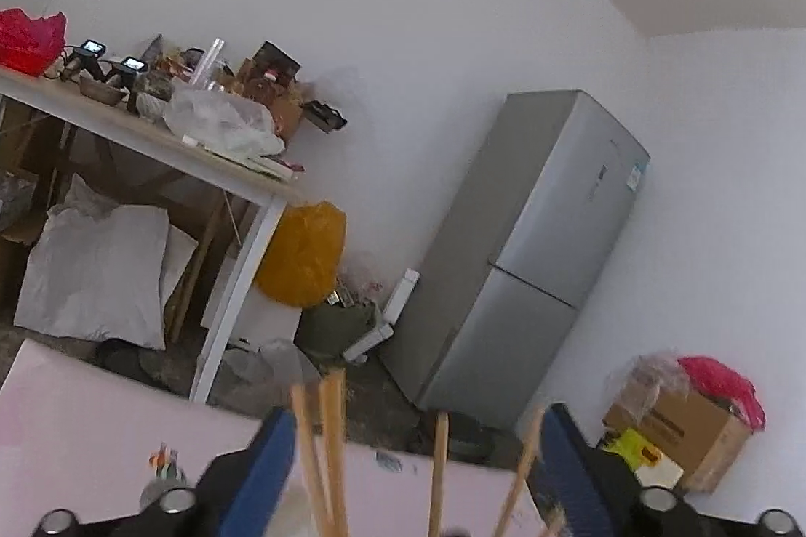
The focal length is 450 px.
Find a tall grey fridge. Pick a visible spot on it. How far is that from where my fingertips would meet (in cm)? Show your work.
Where the fingertips would meet: at (419, 418), depth ~ 13.1 cm
Tall grey fridge: at (534, 247), depth ~ 188.3 cm
Forward = object depth - fingertip depth = 188.3 - 13.1 = 175.2 cm
Right of the fingertips ~ 49.5 cm
Down from the fingertips ~ -27.0 cm
Total distance = sqrt(forward**2 + right**2 + down**2) = sqrt(175.2**2 + 49.5**2 + (-27.0)**2) = 184.0 cm
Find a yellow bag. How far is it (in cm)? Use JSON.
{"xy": [301, 261], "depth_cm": 163.9}
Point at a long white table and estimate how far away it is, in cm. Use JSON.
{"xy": [141, 131], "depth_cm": 68.1}
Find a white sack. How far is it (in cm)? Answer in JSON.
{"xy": [97, 283], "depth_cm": 111.9}
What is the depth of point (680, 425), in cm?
124.3
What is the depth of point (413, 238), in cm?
229.8
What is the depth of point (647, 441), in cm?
127.1
